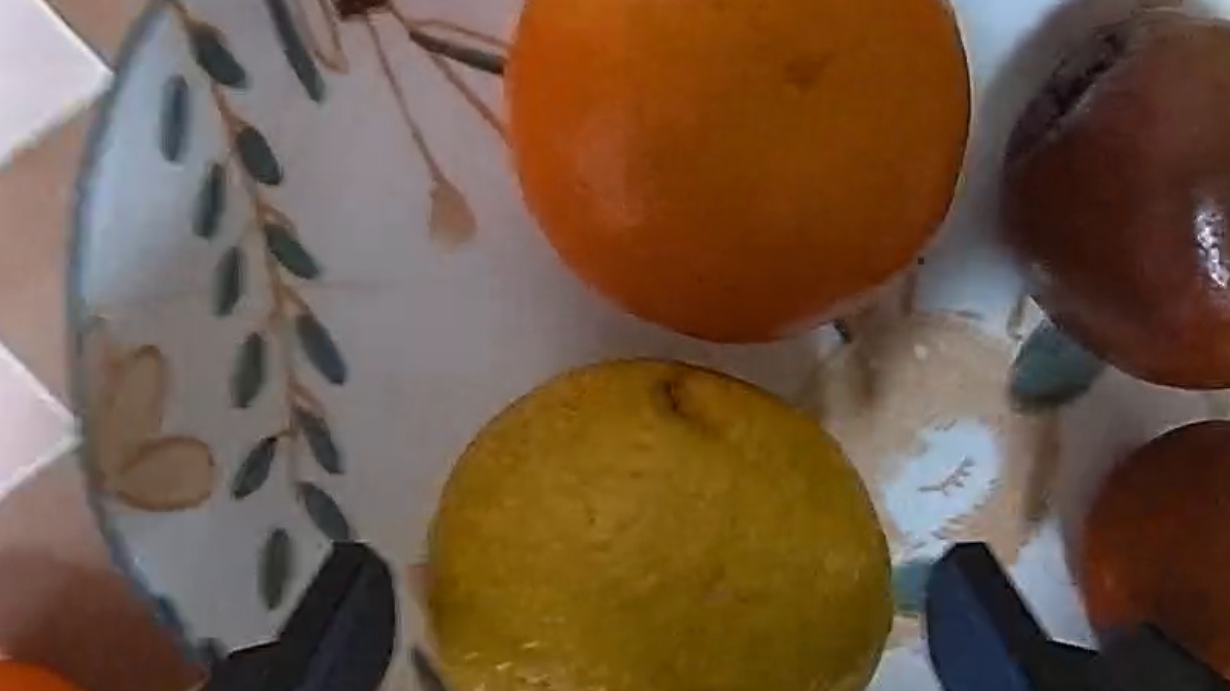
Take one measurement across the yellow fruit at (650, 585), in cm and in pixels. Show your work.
Actual size ~ 5.5 cm
Endpoints: (429, 585), (888, 585)
Size in pixels = 888 - 429 = 459 px
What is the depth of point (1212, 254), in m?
0.121
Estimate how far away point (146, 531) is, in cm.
11.7
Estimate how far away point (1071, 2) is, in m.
0.156
